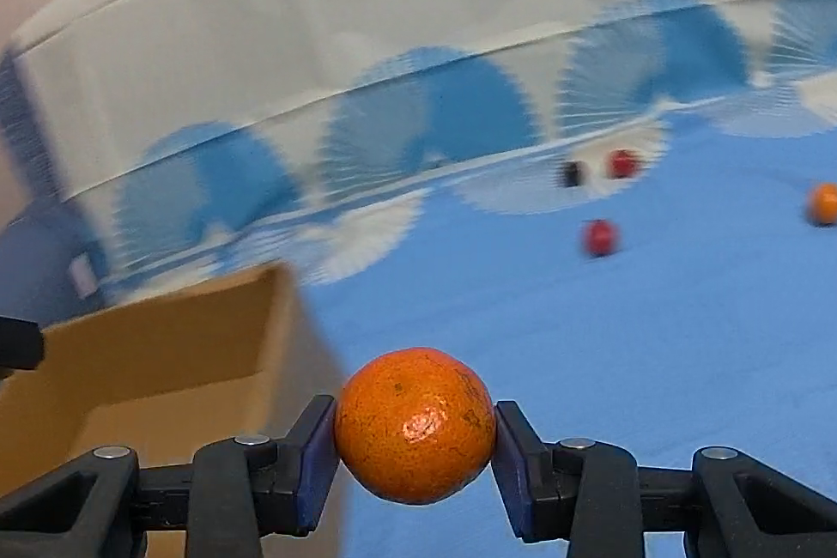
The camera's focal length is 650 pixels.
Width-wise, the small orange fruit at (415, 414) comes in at 3.3 cm.
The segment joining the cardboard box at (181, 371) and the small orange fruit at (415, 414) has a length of 49.5 cm.
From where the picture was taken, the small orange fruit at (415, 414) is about 12.4 cm away.
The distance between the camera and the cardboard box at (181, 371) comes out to 56.3 cm.
